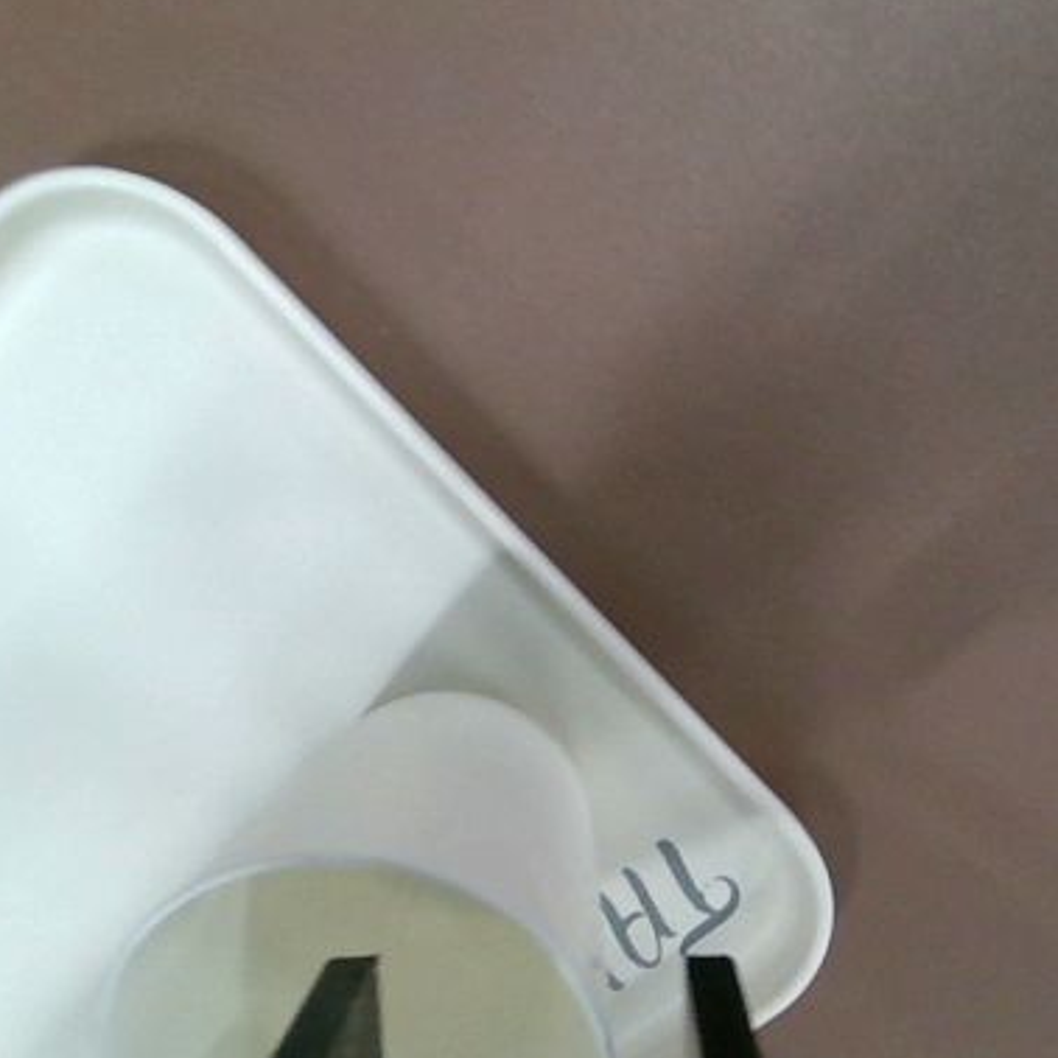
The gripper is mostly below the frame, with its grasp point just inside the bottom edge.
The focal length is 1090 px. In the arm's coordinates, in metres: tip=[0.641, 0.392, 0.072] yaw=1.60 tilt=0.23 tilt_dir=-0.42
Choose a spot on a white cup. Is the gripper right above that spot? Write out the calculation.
White cup: at (429, 846)
Where the gripper would land: (570, 823)
Gap right in the picture ≈ -0.011 m
Gap up in the picture ≈ 0.030 m (as if seen from straight overhead; perspective puts the point's pixel below the landing spot)
Picture right, in the arm's axes = (cos(yaw), sin(yaw)) = (cos(1.60), sin(1.60)) = (-0.029, 1.000)
Picture up, in the arm's axes = (-sin(yaw), cos(yaw)) = (-1.000, -0.029)
Move = gap right × picture right + gap up × picture up = -0.011 × (-0.029, 1.000) + 0.030 × (-1.000, -0.029) = (-0.030, -0.012) m
Goal = tip + move = (0.641, 0.392) + (-0.030, -0.012) = (0.611, 0.380) m
Length of the move = √((-0.030)² + (-0.012)²) = 0.032 m
Lined up (within 0.02 m)? 0.032 ≥ 0.02, so no
